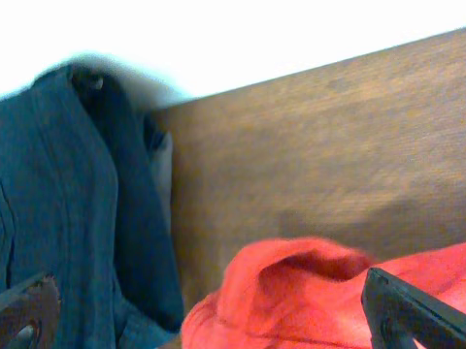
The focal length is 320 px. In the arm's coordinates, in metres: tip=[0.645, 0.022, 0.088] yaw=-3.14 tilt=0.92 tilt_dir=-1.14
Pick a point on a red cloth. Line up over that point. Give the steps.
Red cloth: pixel (284, 304)
Spot straight below the gripper: (272, 288)
Error right in the picture ≈ 0.005 m
Error up in the picture ≈ -0.007 m
Picture right, in the arm's axes = (cos(yaw), sin(yaw)) = (cos(-3.14), sin(-3.14)) = (-1.000, -0.002)
Picture up, in the arm's axes = (-sin(yaw), cos(yaw)) = (0.002, -1.000)
Move = error right · picture right + error up · picture up = 0.005 · (-1.000, -0.002) + (-0.007) · (0.002, -1.000) = (-0.005, 0.007) m
New position = tip + move = (0.645, 0.022) + (-0.005, 0.007) = (0.640, 0.029) m
Length of the move = √((-0.005)² + 0.007²) = 0.009 m
Lined up to begin with (within 0.02 m)? 0.009 < 0.02, so yes
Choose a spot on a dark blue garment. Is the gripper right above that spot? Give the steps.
Dark blue garment: pixel (30, 195)
Spot straight below the gripper: (272, 288)
Error right in the picture ≈ -0.149 m
Error up in the picture ≈ 0.055 m
Picture right, in the arm's axes = (cos(yaw), sin(yaw)) = (cos(-3.14), sin(-3.14)) = (-1.000, -0.002)
Picture up, in the arm's axes = (-sin(yaw), cos(yaw)) = (0.002, -1.000)
Move = error right · picture right + error up · picture up = -0.149 · (-1.000, -0.002) + 0.055 · (0.002, -1.000) = (0.149, -0.055) m
New position = tip + move = (0.645, 0.022) + (0.149, -0.055) = (0.794, -0.033) m
Length of the move = √(0.149² + (-0.055)²) = 0.159 m
Lined up (within 0.02 m)? 0.159 ≥ 0.02, so no
